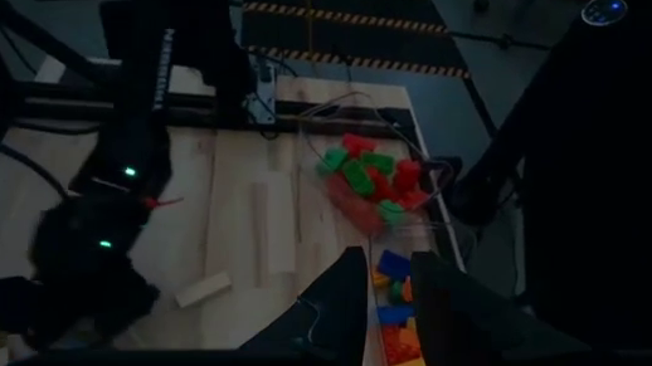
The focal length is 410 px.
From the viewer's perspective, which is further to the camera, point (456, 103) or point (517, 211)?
point (456, 103)

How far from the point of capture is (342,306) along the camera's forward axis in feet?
0.239

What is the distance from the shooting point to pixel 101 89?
79.0cm

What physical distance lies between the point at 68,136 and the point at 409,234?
2.026 ft

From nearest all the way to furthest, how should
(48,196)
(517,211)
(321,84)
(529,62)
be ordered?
(48,196)
(321,84)
(517,211)
(529,62)

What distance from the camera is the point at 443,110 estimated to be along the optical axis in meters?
2.366

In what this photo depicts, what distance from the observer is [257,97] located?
0.843 m

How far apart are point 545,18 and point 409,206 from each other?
3.335 meters

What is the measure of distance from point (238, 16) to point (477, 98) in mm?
1533

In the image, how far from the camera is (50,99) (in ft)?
2.562

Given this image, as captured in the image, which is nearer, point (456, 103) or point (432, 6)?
point (456, 103)

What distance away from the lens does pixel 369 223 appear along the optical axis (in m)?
0.701

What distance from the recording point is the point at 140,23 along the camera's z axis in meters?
0.426

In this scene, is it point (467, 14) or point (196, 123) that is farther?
point (467, 14)

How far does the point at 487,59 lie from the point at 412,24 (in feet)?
1.912

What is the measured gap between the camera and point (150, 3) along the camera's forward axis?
423 millimetres

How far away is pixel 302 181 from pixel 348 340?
2.247 feet

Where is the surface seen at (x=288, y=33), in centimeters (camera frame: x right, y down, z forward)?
(-21.5, -89.2, 248.1)

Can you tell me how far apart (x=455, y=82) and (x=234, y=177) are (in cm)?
217.2

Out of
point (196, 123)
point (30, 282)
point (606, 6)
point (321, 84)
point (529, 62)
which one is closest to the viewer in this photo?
point (30, 282)

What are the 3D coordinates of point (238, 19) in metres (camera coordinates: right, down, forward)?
(-0.511, -0.965, 2.476)

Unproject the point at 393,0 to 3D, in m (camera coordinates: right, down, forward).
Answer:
(0.499, -1.334, 2.994)

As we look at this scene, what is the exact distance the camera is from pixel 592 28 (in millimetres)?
1248
